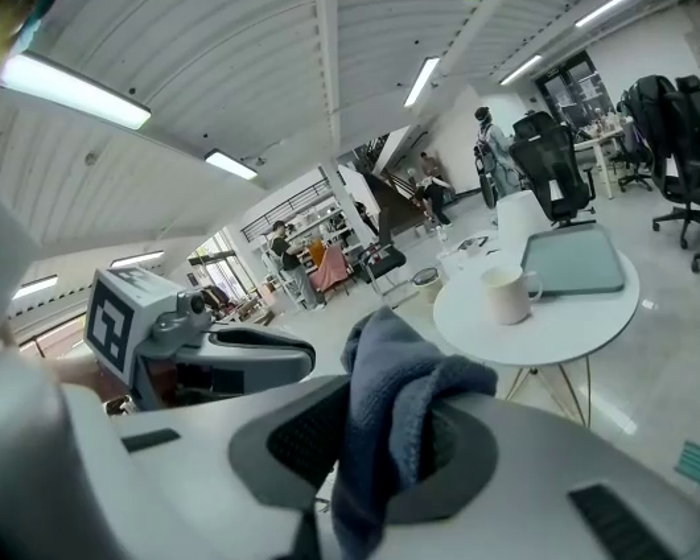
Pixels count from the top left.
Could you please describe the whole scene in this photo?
The photo shows a bright indoor space with a white ceiling, long strip lights, black office chairs and several people in the background. In the foreground, a gripper has a blue cloth between its jaws, and another device with a black-and-white square marker is at the left. A round white table nearby has a mug and a tray on it.
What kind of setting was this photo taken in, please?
An indoor office or workshop space.
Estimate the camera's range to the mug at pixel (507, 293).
The range from the camera to the mug at pixel (507, 293) is 0.9 ft.
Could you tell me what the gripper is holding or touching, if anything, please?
The gripper is holding a blue cloth.
